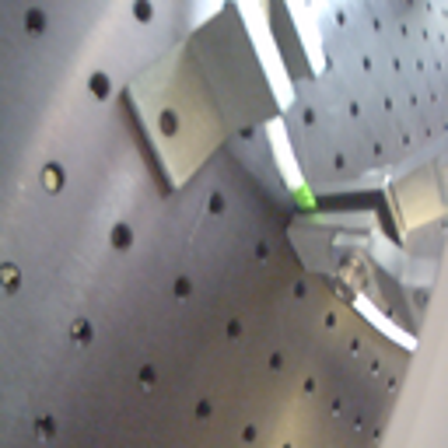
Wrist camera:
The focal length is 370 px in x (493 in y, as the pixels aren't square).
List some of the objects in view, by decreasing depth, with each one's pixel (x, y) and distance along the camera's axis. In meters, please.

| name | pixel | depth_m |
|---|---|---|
| white curved strip | [362, 306] | 0.174 |
| white curved strip | [278, 141] | 0.127 |
| metal angle bracket | [225, 78] | 0.113 |

